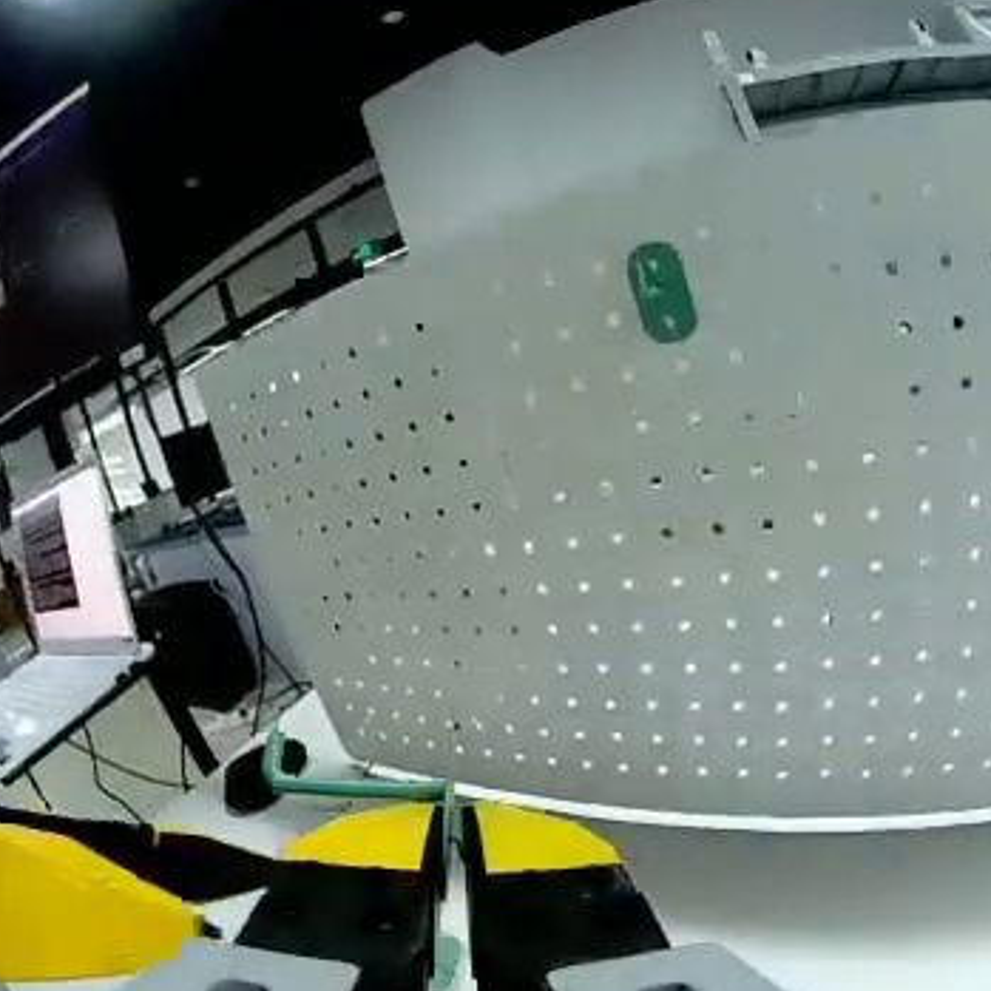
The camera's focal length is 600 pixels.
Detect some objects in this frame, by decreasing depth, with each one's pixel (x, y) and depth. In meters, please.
black office chair: [205, 660], 2.493 m
green plastic tag: [657, 276], 0.233 m

